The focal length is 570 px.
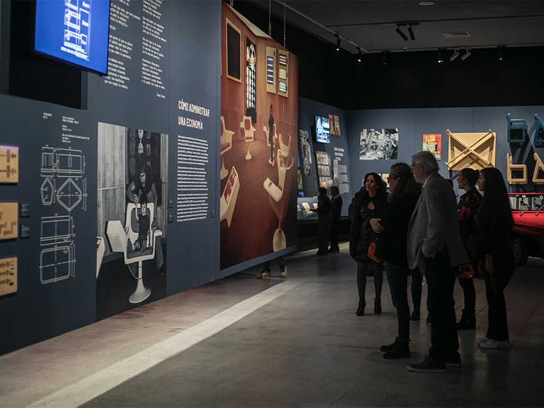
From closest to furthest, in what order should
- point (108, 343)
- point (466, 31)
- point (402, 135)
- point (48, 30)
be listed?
1. point (48, 30)
2. point (108, 343)
3. point (466, 31)
4. point (402, 135)

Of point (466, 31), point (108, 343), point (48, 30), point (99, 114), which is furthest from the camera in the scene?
point (466, 31)

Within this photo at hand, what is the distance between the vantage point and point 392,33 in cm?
1405

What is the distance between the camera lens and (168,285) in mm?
5324

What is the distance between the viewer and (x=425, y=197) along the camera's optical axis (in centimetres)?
424

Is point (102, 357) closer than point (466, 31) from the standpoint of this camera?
Yes

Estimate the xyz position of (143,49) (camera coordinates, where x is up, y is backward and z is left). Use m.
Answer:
(1.30, -4.74, 1.08)

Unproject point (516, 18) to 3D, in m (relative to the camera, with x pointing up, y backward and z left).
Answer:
(4.08, -12.44, -5.38)

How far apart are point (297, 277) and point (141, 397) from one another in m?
5.74

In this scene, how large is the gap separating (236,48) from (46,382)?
438 cm

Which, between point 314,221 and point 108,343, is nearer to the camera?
point 108,343

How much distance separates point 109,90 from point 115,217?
977 millimetres

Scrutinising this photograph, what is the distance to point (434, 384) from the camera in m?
3.95

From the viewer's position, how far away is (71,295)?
3963 mm

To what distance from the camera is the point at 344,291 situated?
7824 mm

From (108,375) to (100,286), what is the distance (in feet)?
2.16

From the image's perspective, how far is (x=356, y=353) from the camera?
476 centimetres

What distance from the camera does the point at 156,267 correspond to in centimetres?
510

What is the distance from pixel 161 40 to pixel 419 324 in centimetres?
380

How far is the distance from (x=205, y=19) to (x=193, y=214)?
81.0 inches

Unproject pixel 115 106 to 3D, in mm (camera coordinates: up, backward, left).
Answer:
(754, -4375, 1210)

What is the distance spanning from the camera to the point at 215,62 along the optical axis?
6.22m
